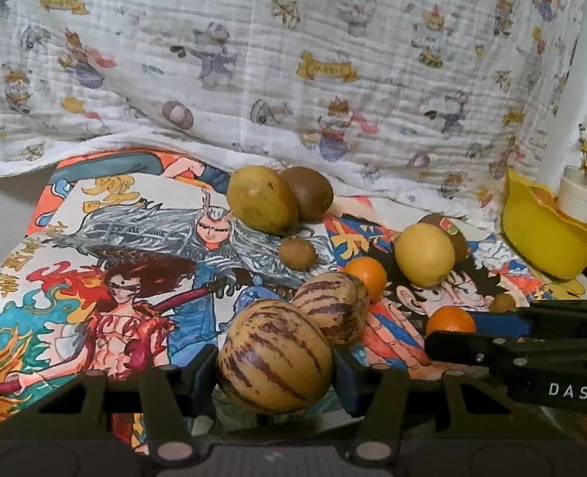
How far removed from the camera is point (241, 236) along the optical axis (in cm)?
30.0

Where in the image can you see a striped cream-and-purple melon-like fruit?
(273, 355)

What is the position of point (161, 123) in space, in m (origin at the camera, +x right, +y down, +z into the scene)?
(-0.145, -0.132, 0.344)

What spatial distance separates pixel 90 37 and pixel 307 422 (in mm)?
409

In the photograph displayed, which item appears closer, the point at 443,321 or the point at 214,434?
the point at 214,434

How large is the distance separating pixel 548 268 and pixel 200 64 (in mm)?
546

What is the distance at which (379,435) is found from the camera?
0.061 meters

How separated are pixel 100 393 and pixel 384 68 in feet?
1.342

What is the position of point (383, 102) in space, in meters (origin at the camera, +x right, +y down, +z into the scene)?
(0.111, -0.168, 0.383)

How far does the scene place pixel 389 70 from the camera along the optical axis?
0.360 metres

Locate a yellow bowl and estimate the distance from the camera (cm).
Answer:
[545, 237], 39.1 cm

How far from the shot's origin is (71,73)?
29.5 cm

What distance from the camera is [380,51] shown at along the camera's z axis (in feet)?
1.132

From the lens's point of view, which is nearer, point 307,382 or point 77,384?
point 77,384

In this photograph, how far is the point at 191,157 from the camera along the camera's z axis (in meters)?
0.363

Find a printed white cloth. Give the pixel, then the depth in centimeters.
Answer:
(271, 68), 33.5 centimeters

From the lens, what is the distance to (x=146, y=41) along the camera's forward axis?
293mm

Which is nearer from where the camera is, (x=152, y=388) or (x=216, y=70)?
(x=152, y=388)

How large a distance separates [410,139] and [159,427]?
0.437 meters

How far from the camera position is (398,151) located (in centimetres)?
42.4
